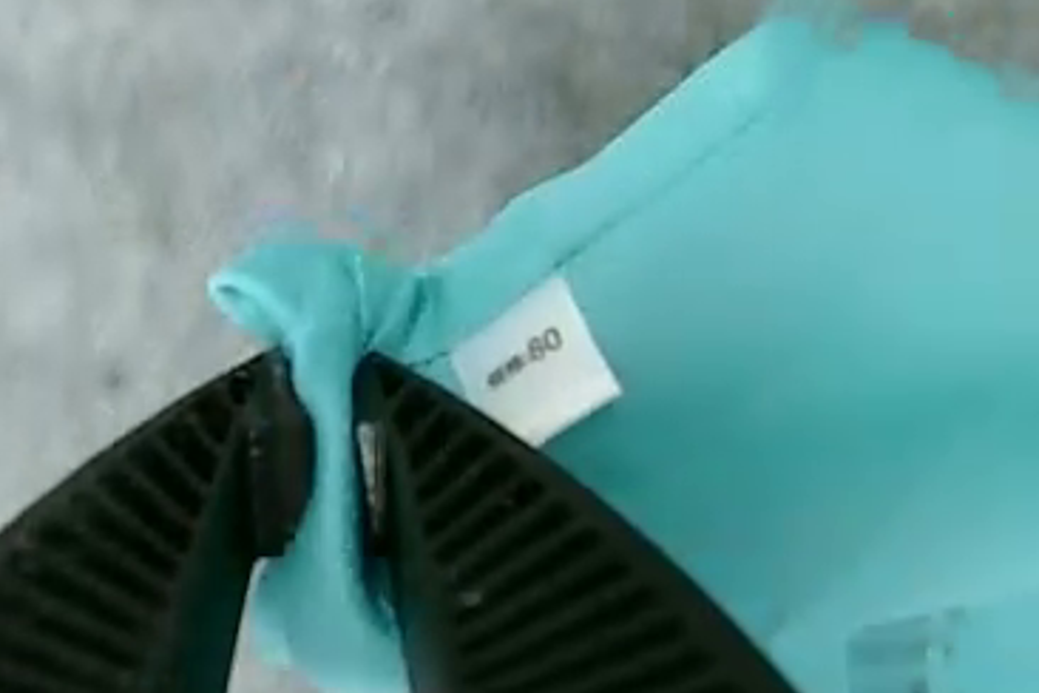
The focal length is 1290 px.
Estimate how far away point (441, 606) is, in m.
0.094
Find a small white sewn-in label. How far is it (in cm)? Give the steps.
Pixel: (535, 356)
Edges: (500, 319), (571, 425)
Size in pixels = √((571 − 500)² + (425 − 319)²) = 128 px
Physical size ≈ 1.3 cm
Depth = focal length × physical size ÷ size in pixels = 1290 × 1.3 ÷ 128 = 13.1 cm
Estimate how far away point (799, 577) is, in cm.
13.7
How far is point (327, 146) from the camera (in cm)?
16.0
